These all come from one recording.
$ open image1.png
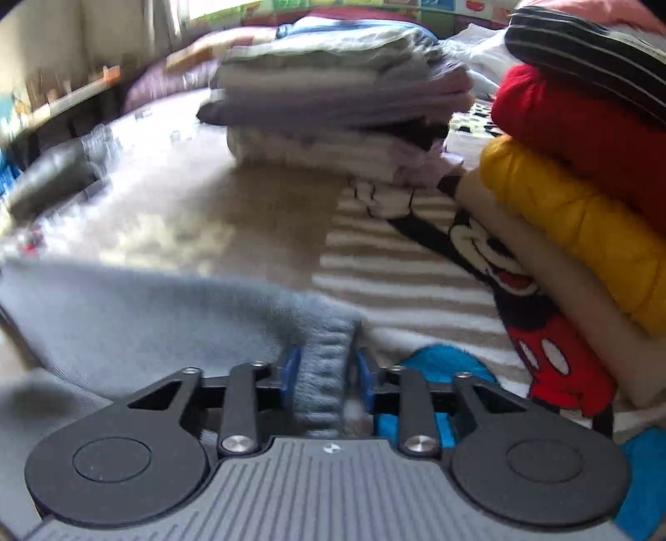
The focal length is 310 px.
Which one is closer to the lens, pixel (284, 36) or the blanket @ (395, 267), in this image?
blanket @ (395, 267)
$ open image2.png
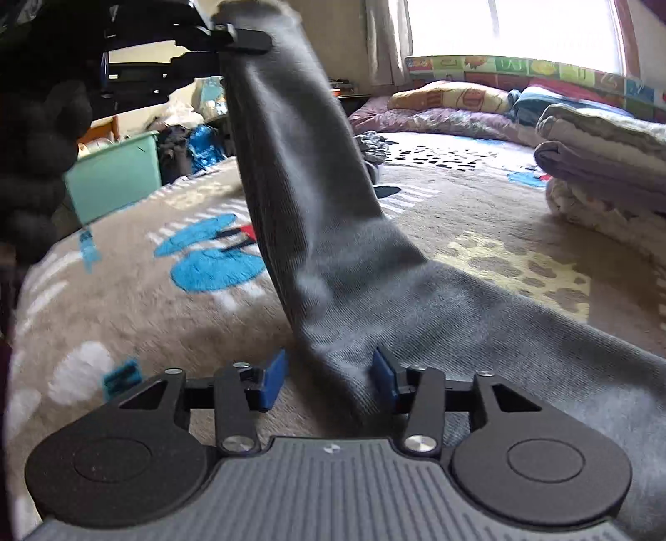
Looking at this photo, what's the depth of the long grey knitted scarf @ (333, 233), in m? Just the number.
0.186
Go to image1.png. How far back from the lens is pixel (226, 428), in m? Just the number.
0.061
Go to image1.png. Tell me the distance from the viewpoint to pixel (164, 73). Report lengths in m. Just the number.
1.003
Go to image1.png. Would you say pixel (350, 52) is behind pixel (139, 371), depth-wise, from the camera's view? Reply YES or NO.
YES
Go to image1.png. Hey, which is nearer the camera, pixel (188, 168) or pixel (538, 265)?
pixel (538, 265)
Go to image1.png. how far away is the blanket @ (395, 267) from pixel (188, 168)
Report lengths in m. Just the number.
0.307
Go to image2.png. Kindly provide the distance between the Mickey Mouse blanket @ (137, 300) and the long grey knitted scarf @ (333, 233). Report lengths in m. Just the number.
0.199
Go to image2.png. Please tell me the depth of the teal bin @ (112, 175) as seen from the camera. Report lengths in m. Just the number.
0.996
